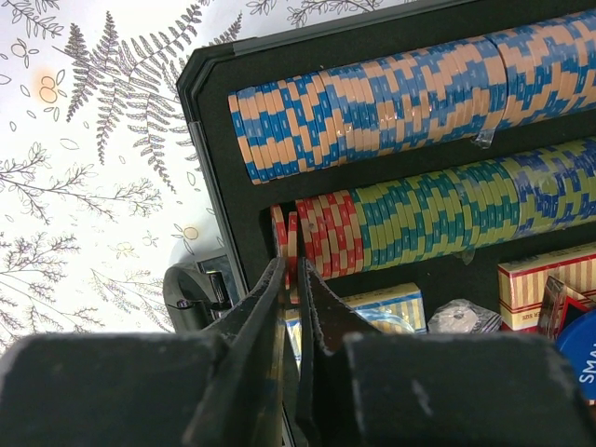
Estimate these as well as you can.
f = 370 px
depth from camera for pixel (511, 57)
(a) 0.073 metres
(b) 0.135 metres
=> b
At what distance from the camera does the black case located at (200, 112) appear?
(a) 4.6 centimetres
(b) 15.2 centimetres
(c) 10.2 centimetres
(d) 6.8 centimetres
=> b
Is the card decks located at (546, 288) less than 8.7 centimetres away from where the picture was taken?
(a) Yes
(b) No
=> b
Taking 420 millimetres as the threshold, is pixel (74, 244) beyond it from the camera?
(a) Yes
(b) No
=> b
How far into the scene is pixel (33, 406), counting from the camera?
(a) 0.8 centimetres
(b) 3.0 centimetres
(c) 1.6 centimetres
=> b
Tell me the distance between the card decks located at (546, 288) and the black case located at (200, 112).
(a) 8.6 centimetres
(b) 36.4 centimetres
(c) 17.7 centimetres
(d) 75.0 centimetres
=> c
